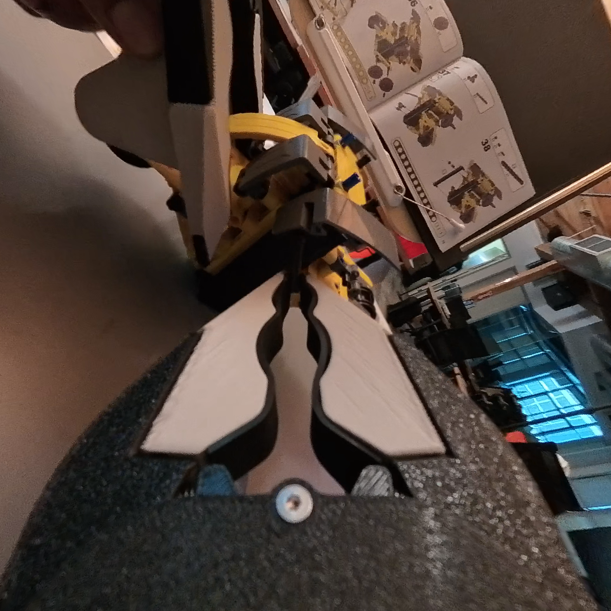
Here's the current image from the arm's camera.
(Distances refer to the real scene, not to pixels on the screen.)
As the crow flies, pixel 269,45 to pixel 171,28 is 82 inches.
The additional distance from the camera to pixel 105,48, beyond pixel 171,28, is 5 inches.
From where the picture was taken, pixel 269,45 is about 67 inches away.
